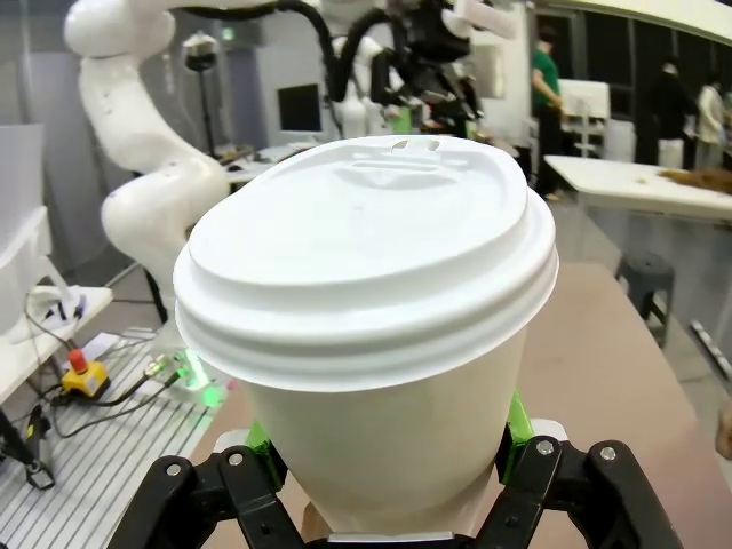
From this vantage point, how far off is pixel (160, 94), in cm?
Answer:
349.8 centimetres
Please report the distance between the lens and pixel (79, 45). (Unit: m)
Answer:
0.447 metres
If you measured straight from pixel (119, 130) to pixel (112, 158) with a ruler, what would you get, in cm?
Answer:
5.7 centimetres
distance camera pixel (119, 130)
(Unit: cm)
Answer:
53.9 centimetres
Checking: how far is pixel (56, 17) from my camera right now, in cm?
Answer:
224.1 centimetres
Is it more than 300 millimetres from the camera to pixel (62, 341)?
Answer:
yes
